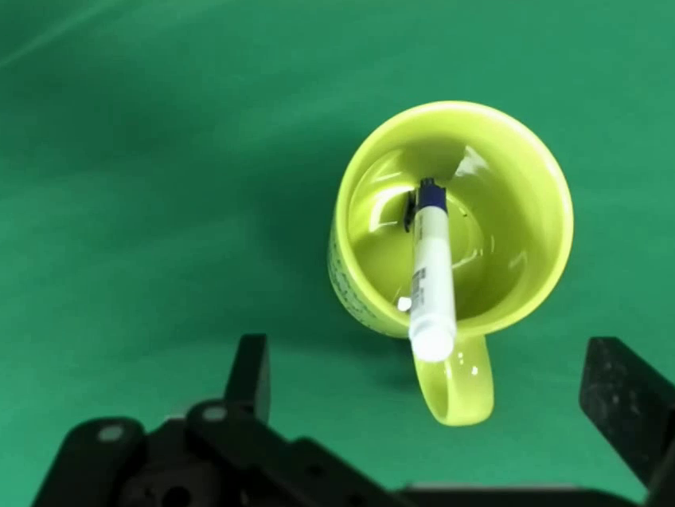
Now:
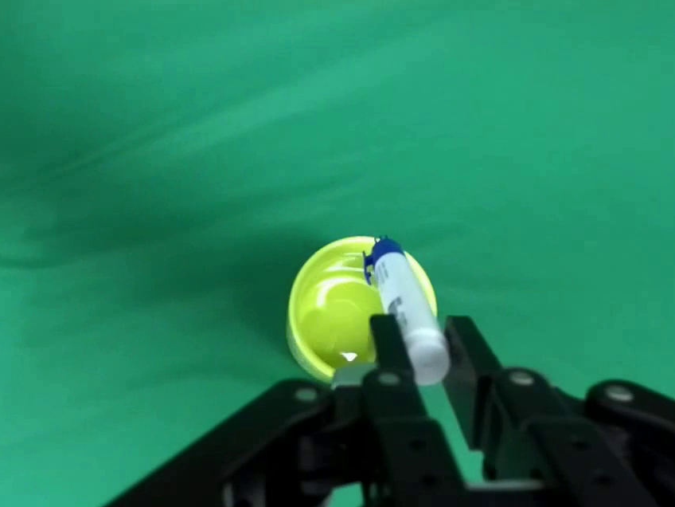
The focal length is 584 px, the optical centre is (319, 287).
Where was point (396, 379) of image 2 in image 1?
on the gripper
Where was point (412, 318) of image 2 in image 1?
moved
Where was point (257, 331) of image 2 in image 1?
[289, 270]
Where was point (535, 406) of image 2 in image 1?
on the gripper
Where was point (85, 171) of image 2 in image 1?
[32, 64]
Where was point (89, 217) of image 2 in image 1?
[43, 128]
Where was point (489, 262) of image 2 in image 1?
[613, 149]
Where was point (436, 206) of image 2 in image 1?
[530, 74]
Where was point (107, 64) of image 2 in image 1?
out of view
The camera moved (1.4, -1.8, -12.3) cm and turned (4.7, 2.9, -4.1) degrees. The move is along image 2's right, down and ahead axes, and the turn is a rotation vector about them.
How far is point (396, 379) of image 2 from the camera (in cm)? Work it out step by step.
Match in image 1: it moves with the camera, so can't triangulate
Estimated depth ≈ 12.8 cm
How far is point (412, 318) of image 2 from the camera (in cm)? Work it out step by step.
Match in image 1: it moved, so can't triangulate
Estimated depth ≈ 17.0 cm
